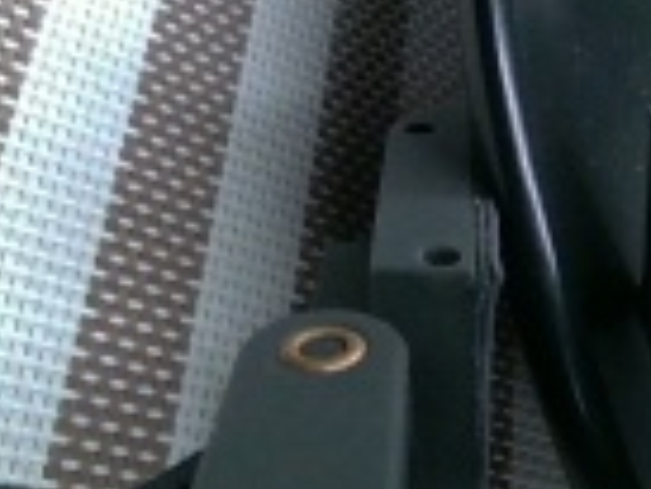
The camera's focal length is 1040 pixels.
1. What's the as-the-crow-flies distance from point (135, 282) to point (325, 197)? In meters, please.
About 0.027 meters.
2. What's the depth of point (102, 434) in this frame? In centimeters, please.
Looks like 10.2 centimeters.
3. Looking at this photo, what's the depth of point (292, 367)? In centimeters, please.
Maybe 7.0 centimeters.
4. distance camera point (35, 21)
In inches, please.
It's 4.2 inches away.
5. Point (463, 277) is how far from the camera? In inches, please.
The camera is 3.0 inches from point (463, 277).
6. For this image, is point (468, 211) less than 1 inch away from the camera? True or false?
False
